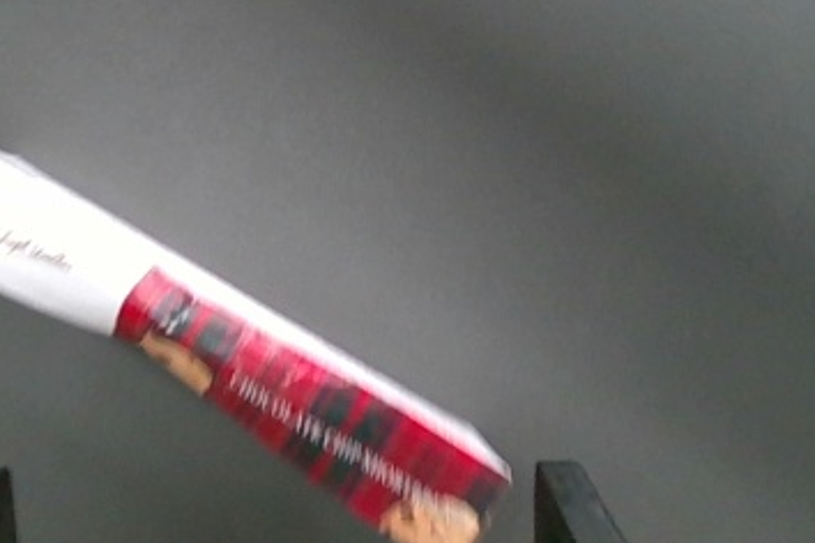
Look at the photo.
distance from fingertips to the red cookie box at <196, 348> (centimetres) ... 16
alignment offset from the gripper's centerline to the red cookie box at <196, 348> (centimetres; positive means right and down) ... (-4, 3)
